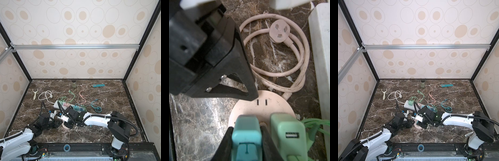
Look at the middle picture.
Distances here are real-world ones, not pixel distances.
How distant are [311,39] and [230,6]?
0.184m

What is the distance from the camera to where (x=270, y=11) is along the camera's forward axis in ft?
0.642

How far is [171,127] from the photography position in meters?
0.159

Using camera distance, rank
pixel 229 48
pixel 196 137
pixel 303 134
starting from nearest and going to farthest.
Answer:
pixel 229 48 → pixel 303 134 → pixel 196 137

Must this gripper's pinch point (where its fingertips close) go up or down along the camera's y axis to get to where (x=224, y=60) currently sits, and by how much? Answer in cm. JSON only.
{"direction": "up", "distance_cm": 6.3}

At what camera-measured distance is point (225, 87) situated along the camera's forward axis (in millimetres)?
107

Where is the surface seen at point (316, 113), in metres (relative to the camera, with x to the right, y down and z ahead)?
(0.116, 0.054, 0.160)

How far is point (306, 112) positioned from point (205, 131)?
0.178 meters

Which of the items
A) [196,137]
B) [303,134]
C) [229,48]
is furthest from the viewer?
[196,137]

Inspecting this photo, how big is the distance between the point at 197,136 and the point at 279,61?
196mm

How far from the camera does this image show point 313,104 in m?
0.162

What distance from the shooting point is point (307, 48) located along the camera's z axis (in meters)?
0.163

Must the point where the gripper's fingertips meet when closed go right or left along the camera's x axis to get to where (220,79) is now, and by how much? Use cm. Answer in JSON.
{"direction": "left", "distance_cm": 2.2}

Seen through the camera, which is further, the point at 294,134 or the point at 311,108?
the point at 311,108

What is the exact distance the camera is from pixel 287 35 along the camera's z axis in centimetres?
16.4

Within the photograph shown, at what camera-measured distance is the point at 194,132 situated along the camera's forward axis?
0.515ft

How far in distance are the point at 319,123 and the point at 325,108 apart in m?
0.036

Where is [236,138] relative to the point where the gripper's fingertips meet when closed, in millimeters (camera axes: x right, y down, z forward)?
(-8, -5, -20)

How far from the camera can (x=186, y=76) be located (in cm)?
5.1

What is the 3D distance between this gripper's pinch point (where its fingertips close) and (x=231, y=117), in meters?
0.044

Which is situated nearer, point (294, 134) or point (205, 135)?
point (294, 134)

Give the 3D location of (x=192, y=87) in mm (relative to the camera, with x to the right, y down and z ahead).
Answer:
(-49, 6, 76)

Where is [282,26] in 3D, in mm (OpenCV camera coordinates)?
(59, -90, 161)

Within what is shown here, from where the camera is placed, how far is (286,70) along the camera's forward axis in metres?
0.173

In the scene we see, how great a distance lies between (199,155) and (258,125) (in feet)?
0.446

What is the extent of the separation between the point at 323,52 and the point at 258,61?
10.7cm

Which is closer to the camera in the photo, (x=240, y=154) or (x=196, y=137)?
(x=240, y=154)
